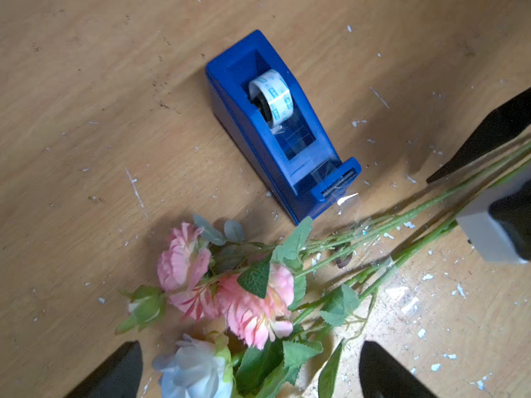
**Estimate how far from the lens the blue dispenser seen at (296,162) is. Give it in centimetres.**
19.8 cm

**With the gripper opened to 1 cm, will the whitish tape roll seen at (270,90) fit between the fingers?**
no

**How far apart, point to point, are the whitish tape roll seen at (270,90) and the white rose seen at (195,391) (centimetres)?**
20.6 cm

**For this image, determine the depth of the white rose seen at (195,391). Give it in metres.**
0.160 m

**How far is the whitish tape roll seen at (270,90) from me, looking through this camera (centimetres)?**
18.4 cm

